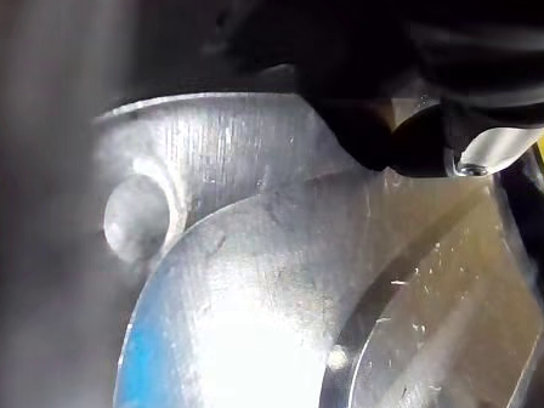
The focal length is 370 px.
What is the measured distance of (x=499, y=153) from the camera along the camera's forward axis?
8.4cm

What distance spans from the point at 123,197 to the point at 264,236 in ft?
0.106

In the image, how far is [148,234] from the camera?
81 millimetres

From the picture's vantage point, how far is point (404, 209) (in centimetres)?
12.1

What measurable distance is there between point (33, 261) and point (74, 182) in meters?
0.015

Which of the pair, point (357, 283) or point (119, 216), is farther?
point (357, 283)

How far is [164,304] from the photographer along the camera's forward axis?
3.26 inches

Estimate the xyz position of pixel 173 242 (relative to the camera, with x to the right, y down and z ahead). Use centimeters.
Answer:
(-2.2, 0.9, 8.4)

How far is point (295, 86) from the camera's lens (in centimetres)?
8.7

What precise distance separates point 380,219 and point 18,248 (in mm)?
91

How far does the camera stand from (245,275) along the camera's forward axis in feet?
0.290

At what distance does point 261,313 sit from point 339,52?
0.067 m

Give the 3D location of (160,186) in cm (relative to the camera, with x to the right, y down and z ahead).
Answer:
(-2.4, -0.4, 8.0)

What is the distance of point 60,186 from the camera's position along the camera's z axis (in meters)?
0.068

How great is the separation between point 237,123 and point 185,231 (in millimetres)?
27

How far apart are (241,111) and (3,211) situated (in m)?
0.048

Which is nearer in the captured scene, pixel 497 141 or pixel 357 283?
pixel 497 141

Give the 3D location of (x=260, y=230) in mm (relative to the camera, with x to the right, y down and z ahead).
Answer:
(-3, 7, 89)

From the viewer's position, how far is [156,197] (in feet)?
0.263

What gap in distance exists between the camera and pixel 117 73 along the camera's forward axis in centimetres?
7.0

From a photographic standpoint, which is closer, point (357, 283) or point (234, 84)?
point (234, 84)
